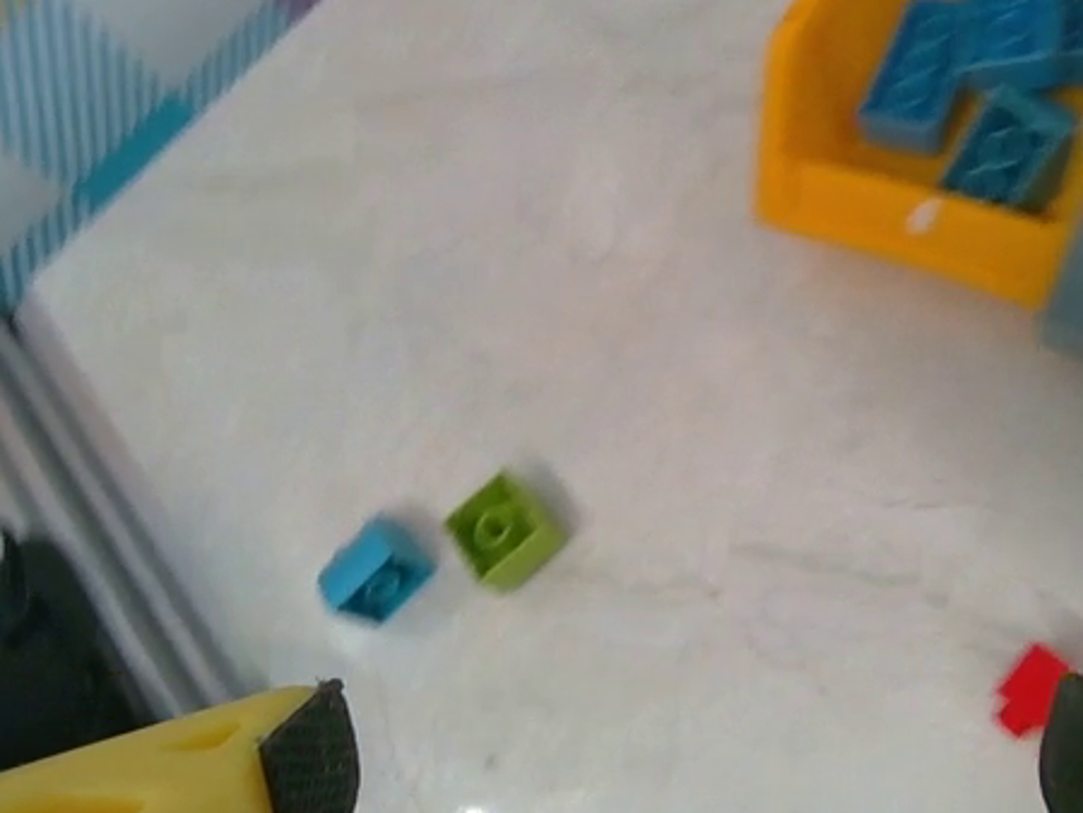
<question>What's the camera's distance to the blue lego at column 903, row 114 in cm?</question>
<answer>~36.3 centimeters</answer>
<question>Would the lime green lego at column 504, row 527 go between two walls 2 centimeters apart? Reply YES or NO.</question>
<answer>NO</answer>
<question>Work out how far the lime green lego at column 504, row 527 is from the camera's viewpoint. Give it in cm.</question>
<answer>~35.3 centimeters</answer>
